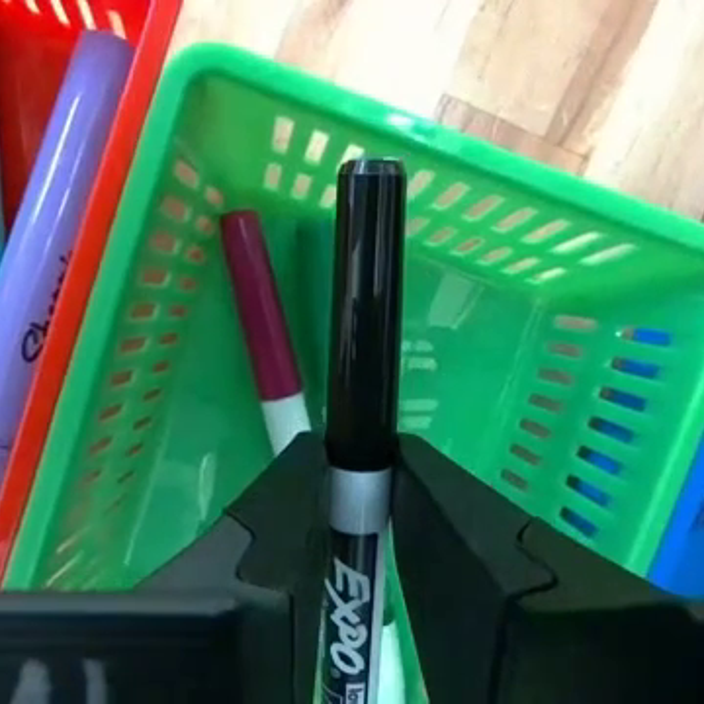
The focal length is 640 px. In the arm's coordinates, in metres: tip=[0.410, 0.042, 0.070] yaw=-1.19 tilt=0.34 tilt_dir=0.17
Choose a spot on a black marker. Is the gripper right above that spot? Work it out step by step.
Black marker: at (364, 333)
Going straight down, the gripper lands at: (368, 469)
Offset right in the picture ≈ -0.003 m
Offset up in the picture ≈ 0.023 m
Picture right, in the arm's axes = (cos(yaw), sin(yaw)) = (cos(-1.19), sin(-1.19)) = (0.372, -0.928)
Picture up, in the arm's axes = (-sin(yaw), cos(yaw)) = (0.928, 0.372)
Move = offset right * picture right + offset up * picture up = -0.003 * (0.372, -0.928) + 0.023 * (0.928, 0.372) = (0.020, 0.011) m
New position = tip + move = (0.410, 0.042) + (0.020, 0.011) = (0.430, 0.053) m
Distance to move = sqrt(0.020^2 + 0.011^2) = 0.023 m
Lined up (within 0.02 m)? 0.023 >= 0.02, so no
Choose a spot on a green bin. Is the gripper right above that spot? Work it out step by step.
Green bin: at (599, 315)
Going straight down, the gripper lands at: (368, 469)
Offset right in the picture ≈ 0.060 m
Offset up in the picture ≈ 0.028 m
Picture right, in the arm's axes = (cos(yaw), sin(yaw)) = (cos(-1.19), sin(-1.19)) = (0.372, -0.928)
Picture up, in the arm's axes = (-sin(yaw), cos(yaw)) = (0.928, 0.372)
Move = offset right * picture right + offset up * picture up = 0.060 * (0.372, -0.928) + 0.028 * (0.928, 0.372) = (0.048, -0.045) m
New position = tip + move = (0.410, 0.042) + (0.048, -0.045) = (0.458, -0.003) m
Distance to move = sqrt(0.048^2 + (-0.045)^2) = 0.066 m
Lined up (within 0.02 m)? 0.066 >= 0.02, so no
